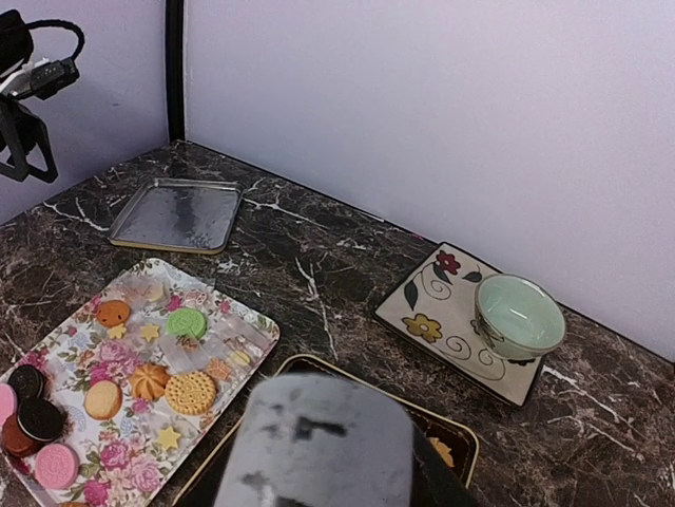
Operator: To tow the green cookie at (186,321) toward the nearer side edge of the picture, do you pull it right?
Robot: no
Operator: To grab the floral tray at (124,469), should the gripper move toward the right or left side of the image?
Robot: left
